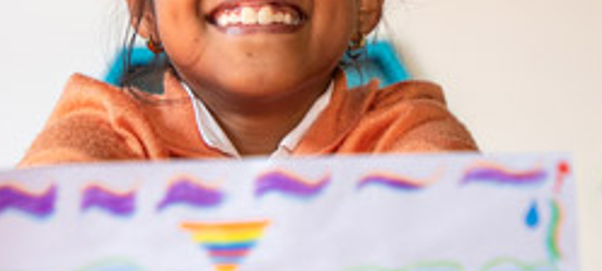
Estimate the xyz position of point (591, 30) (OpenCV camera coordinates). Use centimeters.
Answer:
(35, -13, 148)

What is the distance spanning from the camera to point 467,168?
57 cm

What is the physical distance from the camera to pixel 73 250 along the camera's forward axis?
54 centimetres

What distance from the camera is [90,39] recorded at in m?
1.41

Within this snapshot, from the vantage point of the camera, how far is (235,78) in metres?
0.76

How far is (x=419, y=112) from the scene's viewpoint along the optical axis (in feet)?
2.60

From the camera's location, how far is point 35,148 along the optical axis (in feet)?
2.53

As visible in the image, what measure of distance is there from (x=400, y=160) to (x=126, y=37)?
0.69 metres

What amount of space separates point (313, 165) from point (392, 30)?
2.88 feet

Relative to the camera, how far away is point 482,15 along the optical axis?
1.46 metres

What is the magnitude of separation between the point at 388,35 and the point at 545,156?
2.80 ft

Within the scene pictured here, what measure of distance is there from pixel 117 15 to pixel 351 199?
794mm

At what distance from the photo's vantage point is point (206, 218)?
1.80 ft

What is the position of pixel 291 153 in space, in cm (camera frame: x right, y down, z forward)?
(-1, 1, 80)

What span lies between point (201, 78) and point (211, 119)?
0.13ft

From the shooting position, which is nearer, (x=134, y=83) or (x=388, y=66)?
(x=134, y=83)

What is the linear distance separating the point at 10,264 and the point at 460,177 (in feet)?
0.69

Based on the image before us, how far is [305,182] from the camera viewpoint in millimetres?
557

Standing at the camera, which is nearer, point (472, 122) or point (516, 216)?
point (516, 216)

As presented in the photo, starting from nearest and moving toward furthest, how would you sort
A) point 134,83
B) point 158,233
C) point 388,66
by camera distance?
1. point 158,233
2. point 134,83
3. point 388,66

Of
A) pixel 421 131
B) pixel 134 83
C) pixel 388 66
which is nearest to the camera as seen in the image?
pixel 421 131

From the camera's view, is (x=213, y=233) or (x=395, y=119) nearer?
(x=213, y=233)

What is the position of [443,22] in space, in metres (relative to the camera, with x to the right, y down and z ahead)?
(0.17, -0.14, 1.45)
